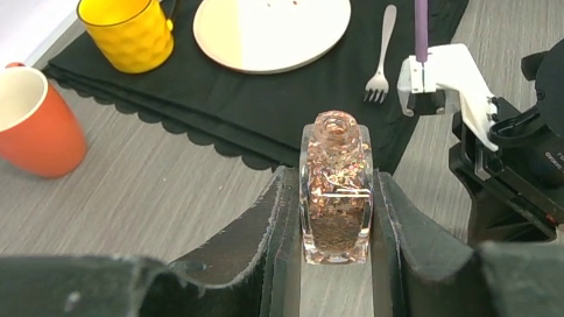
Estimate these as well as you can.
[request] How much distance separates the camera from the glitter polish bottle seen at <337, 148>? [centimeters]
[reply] Somewhere near 12.4 centimeters.
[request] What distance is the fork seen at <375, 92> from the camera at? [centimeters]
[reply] Roughly 53.2 centimeters.
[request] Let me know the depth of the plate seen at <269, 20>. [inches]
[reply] That's 24.2 inches.
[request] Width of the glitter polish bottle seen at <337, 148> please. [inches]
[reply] Roughly 0.8 inches.
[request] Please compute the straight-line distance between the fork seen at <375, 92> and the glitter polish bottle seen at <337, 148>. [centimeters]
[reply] About 41.2 centimeters apart.
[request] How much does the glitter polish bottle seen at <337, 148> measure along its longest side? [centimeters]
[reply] It comes to about 4.7 centimeters.
